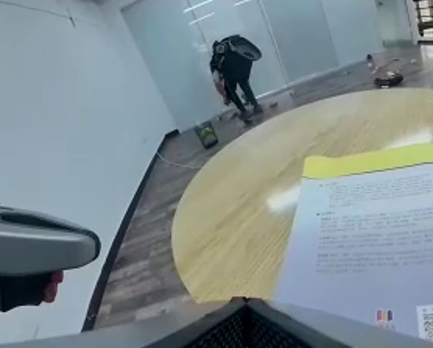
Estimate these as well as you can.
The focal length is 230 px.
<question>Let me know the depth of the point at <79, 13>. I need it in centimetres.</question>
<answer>about 254.9 cm</answer>
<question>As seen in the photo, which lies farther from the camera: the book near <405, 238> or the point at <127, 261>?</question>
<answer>the point at <127, 261></answer>
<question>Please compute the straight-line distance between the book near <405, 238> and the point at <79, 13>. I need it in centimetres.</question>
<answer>about 371.8 cm</answer>
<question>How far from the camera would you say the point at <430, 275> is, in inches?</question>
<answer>about 4.7 in</answer>
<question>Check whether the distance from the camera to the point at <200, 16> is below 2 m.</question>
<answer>nope</answer>
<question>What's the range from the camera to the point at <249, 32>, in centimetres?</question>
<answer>about 364.9 cm</answer>
